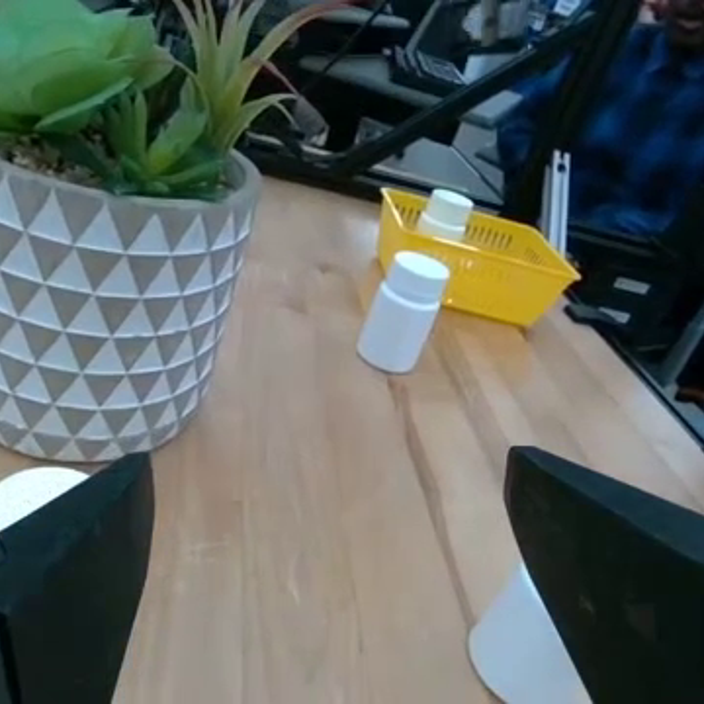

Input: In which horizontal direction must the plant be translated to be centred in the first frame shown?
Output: right
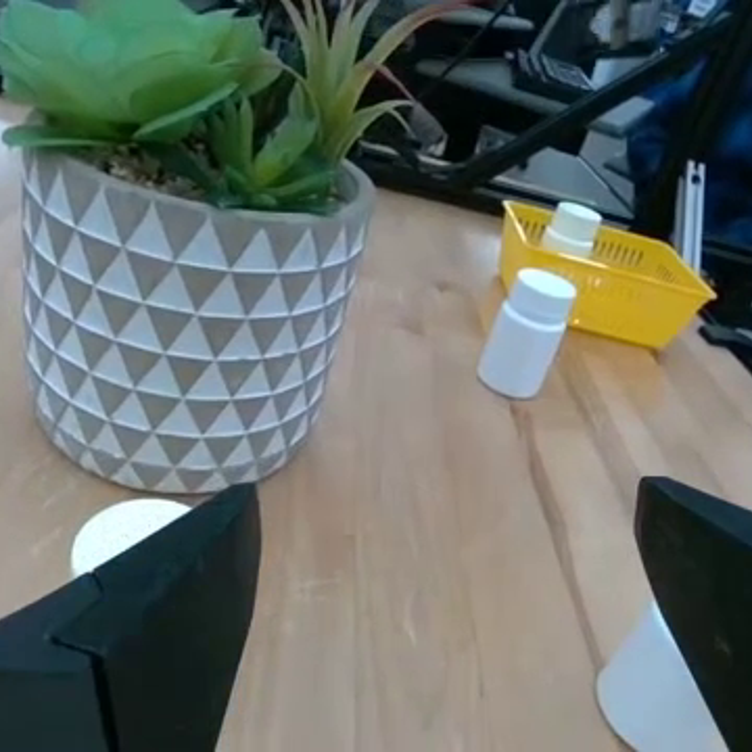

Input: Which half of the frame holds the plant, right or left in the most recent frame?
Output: left
